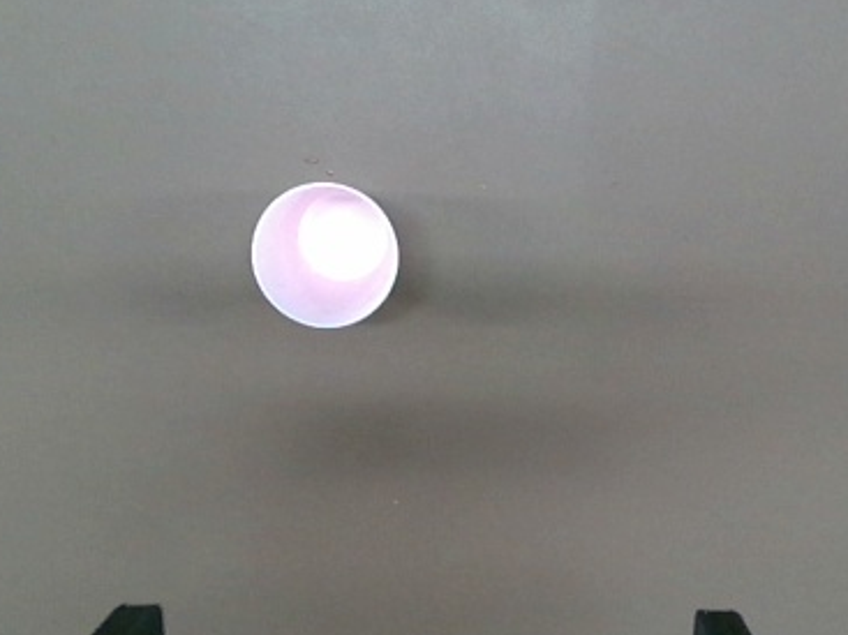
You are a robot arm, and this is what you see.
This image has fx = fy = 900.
Q1. Jaw opening for the pink cup?
A1. 8.3cm.

